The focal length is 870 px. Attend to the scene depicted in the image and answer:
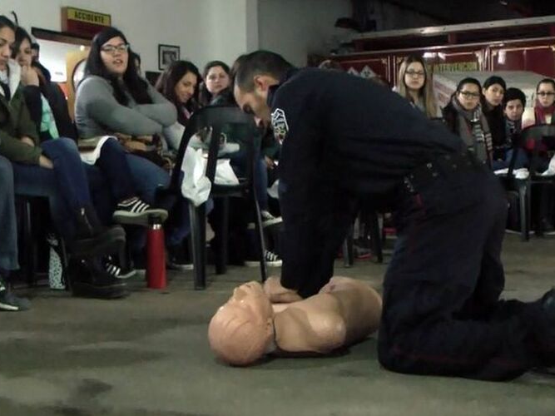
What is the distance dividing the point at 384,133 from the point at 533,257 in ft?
9.32

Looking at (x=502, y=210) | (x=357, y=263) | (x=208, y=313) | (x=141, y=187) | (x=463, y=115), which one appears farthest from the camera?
(x=463, y=115)

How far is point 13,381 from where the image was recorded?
1929mm

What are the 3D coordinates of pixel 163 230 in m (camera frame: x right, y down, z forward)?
(-0.49, 0.09, 3.73)

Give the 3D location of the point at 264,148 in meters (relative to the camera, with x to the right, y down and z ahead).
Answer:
(-0.07, -0.30, 4.39)

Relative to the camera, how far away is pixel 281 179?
6.66 ft

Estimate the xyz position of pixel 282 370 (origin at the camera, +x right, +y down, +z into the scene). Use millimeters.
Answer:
(11, 371, 1995)

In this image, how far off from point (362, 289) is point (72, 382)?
31.4 inches

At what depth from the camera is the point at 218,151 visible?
3548 millimetres

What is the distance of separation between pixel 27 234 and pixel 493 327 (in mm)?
2280

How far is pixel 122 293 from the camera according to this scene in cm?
324

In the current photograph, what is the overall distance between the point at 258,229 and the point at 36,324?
1.22 meters

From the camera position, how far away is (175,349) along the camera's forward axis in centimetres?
226

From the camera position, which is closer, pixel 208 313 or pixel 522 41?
pixel 208 313

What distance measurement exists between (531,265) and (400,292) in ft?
7.95

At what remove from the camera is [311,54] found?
37.3 feet

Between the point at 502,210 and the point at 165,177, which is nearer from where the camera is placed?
the point at 502,210

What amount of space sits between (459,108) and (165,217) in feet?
9.32

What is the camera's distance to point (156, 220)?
3460mm

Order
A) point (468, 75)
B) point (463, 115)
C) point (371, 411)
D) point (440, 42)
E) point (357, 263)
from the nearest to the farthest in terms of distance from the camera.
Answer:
point (371, 411) → point (357, 263) → point (463, 115) → point (468, 75) → point (440, 42)

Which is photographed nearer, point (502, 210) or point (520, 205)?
point (502, 210)

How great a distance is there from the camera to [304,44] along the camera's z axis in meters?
11.3

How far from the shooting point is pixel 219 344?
201 cm
